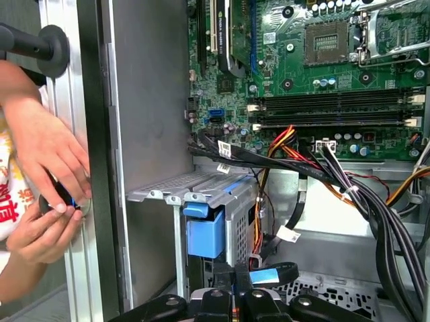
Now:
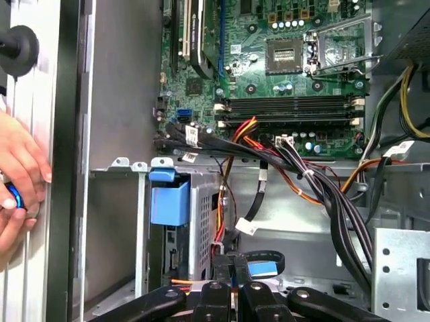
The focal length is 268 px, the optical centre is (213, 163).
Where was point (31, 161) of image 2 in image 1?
[75, 161]
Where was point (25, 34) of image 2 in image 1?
[56, 34]
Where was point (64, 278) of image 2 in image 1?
[114, 300]
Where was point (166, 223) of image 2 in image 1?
[203, 255]
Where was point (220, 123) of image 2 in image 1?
[254, 126]
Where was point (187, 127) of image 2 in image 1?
[219, 141]
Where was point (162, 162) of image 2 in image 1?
[195, 197]
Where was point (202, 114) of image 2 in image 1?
[235, 113]
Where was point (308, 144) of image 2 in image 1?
[353, 146]
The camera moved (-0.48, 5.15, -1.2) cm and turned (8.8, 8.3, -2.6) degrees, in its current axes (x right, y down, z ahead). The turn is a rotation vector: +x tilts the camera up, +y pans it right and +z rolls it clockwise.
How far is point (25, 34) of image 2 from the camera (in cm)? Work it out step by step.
Same point in image 1: (56, 34)
Lens distortion: small
Corrected for the turn = (56, 34) rotated by (-8.8, -8.3, 2.6) degrees = (17, 64)
Shift in y = 64 - 34 = 30 px
Pixels from centre = 64 - 163 = -99 px
Depth = (focal length * move down - pixels from centre * move ahead) / shift = (268 * 5.15 - (-99) * (-1.2)) / 30 = (1380.2 - 118.8) / 30 = 1261.4 / 30 = 42.0 cm
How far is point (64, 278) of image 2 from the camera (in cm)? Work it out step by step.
Same point in image 1: (114, 300)
Lens distortion: small
Corrected for the turn = (114, 300) rotated by (-8.8, -8.3, 2.6) degrees = (45, 363)
Shift in y = 363 - 278 = 85 px
Pixels from centre = 363 - 163 = 200 px
Depth = (focal length * move down - pixels from centre * move ahead) / shift = (268 * 5.15 - 200 * (-1.2)) / 85 = (1380.2 - (-240)) / 85 = 1620.2 / 85 = 19.1 cm
